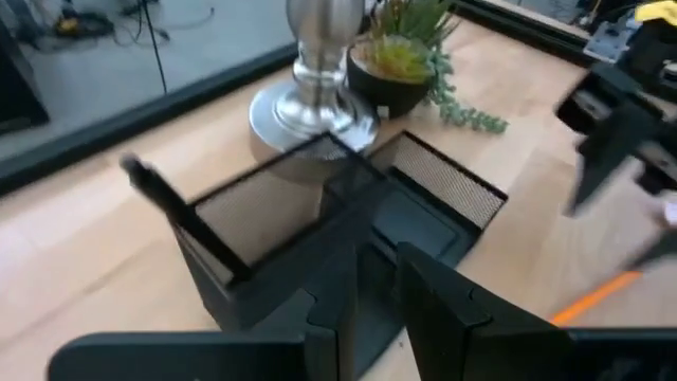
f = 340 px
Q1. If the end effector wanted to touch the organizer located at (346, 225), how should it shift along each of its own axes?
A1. Left by 0.007 m, down by 0.027 m, forward by 0.078 m.

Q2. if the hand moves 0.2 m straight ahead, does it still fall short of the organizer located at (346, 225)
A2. Nope.

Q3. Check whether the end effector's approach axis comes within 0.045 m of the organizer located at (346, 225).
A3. Yep.

